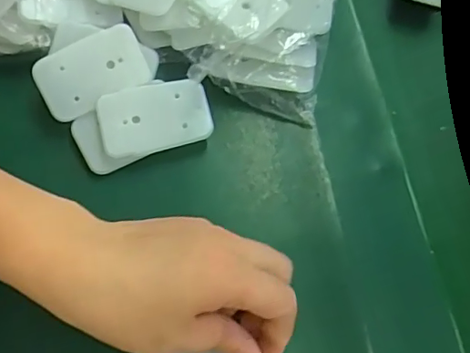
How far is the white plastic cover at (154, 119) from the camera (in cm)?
32.3
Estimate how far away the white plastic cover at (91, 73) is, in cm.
33.0
